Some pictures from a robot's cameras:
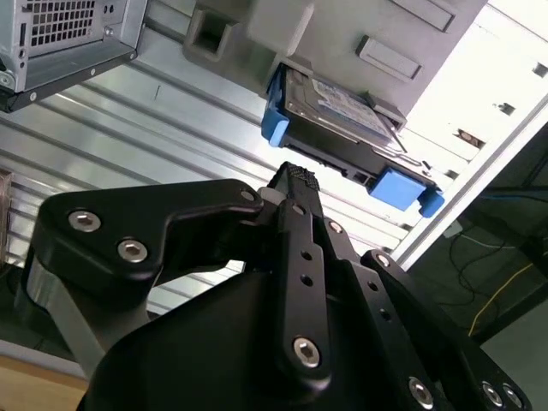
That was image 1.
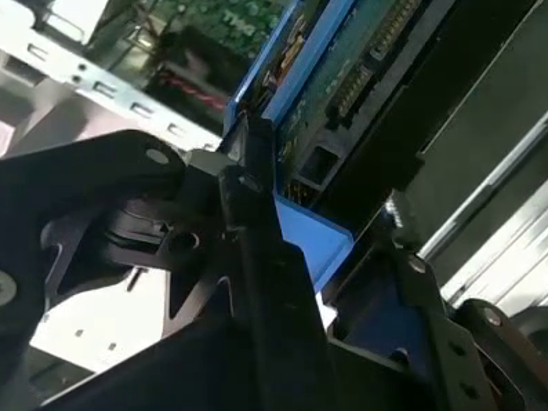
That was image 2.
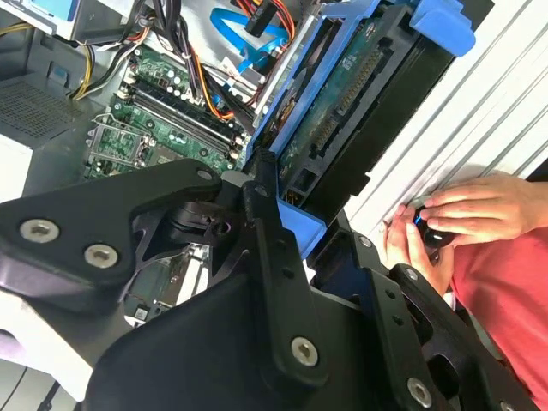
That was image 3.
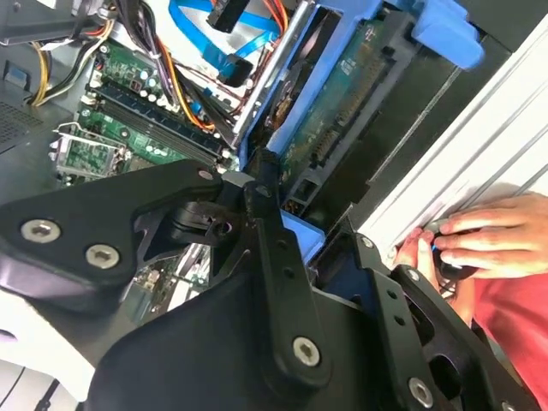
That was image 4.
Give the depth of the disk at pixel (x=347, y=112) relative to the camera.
That's 113 millimetres.

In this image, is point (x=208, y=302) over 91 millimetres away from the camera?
No.

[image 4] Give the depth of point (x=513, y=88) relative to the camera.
The camera is 346 millimetres from point (x=513, y=88).

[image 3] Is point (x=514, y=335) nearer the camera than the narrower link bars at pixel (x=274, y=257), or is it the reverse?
the narrower link bars at pixel (x=274, y=257)

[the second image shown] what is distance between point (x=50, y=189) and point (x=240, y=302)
~35 millimetres

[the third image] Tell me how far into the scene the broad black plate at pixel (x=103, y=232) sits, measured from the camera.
Its depth is about 71 millimetres.

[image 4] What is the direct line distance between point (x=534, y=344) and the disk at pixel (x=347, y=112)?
Straight line: 639 millimetres.

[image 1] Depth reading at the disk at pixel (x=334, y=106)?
Approximately 232 millimetres.

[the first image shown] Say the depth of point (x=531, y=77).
313 millimetres.

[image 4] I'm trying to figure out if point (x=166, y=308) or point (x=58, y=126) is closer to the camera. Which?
Point (x=58, y=126), I think.

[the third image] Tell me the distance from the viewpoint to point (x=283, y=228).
It's about 97 millimetres away.

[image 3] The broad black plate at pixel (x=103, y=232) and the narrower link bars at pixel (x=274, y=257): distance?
Somewhere around 39 millimetres.

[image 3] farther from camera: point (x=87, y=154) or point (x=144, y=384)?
Farther: point (x=87, y=154)

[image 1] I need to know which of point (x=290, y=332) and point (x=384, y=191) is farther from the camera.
Point (x=384, y=191), by depth.

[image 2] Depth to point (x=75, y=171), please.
It's roughly 92 millimetres from the lens.

